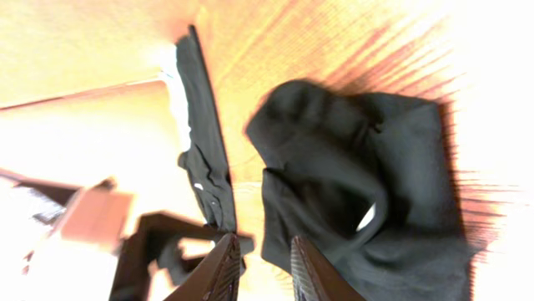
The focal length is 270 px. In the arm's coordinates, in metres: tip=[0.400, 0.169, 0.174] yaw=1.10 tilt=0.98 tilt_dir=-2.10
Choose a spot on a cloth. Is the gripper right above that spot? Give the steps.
Cloth: pixel (349, 149)
Going straight down, the gripper lands at: (483, 145)
Gap right in the picture ≈ -0.078 m
Gap up in the picture ≈ -0.018 m
Picture right, in the arm's axes = (cos(yaw), sin(yaw)) = (cos(1.10), sin(1.10)) = (0.454, 0.891)
Picture up, in the arm's axes = (-sin(yaw), cos(yaw)) = (-0.891, 0.454)
Move = gap right × picture right + gap up × picture up = -0.078 × (0.454, 0.891) + (-0.018) × (-0.891, 0.454) = (-0.019, -0.078) m
New position = tip + move = (0.400, 0.169) + (-0.019, -0.078) = (0.381, 0.091) m
Distance to move = √((-0.019)² + (-0.078)²) = 0.080 m
Lined up (within 0.02 m)? 0.080 ≥ 0.02, so no
